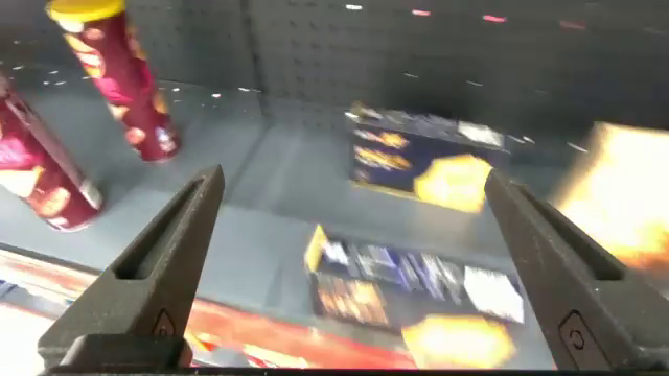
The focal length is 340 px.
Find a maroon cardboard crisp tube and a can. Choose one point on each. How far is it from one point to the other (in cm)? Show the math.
Maroon cardboard crisp tube: pixel (40, 175), depth ≈ 36.3 cm
Can: pixel (100, 36), depth ≈ 36.5 cm
Offset across the image ≈ 16.3 cm
Depth offset = 36.5 - 36.3 = 0.2 cm
Distance = √(offset across the image² + depth offset²) = √(16.3² + 0.2²) = 16.3 cm
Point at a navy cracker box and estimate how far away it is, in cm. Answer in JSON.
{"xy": [425, 156], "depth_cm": 40.3}
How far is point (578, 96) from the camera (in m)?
0.412
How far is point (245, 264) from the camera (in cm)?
39.3
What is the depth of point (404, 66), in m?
0.435
